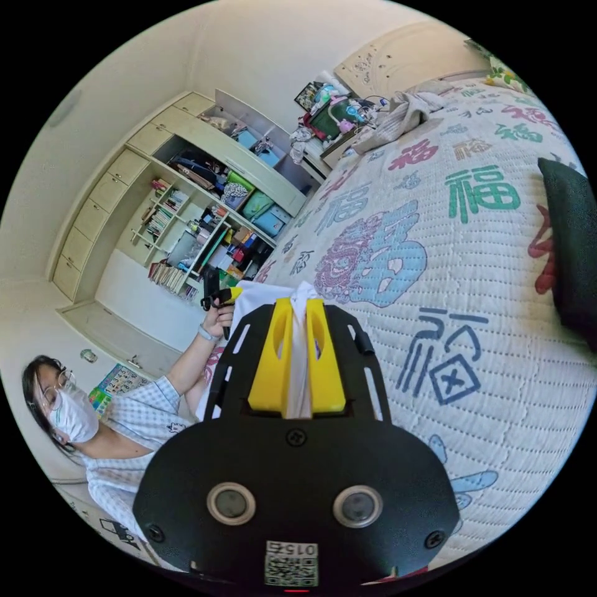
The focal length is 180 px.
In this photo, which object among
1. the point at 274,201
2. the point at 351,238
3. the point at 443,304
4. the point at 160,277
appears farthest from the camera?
the point at 274,201

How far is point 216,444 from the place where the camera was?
1.57 inches

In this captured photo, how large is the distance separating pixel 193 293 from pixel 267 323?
257.4 centimetres

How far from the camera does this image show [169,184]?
192.5cm

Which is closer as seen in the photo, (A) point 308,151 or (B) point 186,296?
(A) point 308,151

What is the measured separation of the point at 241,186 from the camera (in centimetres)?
208.2

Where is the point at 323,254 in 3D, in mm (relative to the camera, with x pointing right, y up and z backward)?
(54, 98, -355)

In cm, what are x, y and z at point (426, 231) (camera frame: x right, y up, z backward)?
(15.7, 8.5, -16.9)

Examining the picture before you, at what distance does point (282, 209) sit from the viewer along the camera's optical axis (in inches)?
97.37

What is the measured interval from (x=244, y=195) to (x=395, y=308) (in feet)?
8.587

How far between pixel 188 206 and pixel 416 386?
3314mm

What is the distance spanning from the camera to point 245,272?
8.978ft

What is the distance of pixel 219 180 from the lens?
2.007 meters

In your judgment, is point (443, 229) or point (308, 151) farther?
point (308, 151)

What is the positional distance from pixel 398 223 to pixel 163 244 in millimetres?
3131

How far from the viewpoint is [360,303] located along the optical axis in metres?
0.207

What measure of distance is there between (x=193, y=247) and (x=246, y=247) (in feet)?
2.514

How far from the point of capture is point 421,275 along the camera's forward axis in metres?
0.155

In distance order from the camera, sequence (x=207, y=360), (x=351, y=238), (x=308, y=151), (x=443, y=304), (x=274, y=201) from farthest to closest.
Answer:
(x=274, y=201) > (x=308, y=151) > (x=207, y=360) > (x=351, y=238) > (x=443, y=304)

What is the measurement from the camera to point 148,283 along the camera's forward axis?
86.52 inches

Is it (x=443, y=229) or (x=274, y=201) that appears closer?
(x=443, y=229)

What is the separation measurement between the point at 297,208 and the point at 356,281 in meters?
2.635

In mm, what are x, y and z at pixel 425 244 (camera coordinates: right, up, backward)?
(148, 66, -164)
